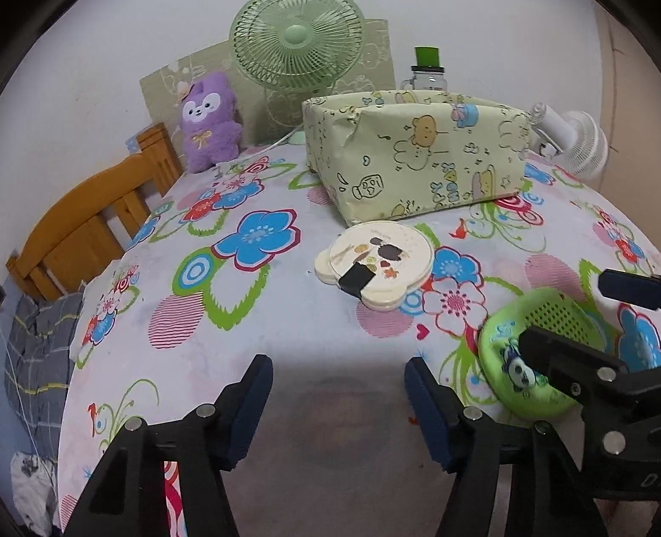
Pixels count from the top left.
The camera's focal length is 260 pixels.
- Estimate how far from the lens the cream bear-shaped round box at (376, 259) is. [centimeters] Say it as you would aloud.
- seventeen centimetres
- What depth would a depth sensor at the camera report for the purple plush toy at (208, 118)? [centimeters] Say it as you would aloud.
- forty-two centimetres
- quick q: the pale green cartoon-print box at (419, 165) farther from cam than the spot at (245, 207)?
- no
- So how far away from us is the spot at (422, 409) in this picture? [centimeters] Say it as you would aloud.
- nine centimetres
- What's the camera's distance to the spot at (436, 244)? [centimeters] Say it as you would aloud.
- nineteen centimetres
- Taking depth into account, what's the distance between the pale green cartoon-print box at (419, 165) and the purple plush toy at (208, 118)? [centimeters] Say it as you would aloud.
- forty-five centimetres
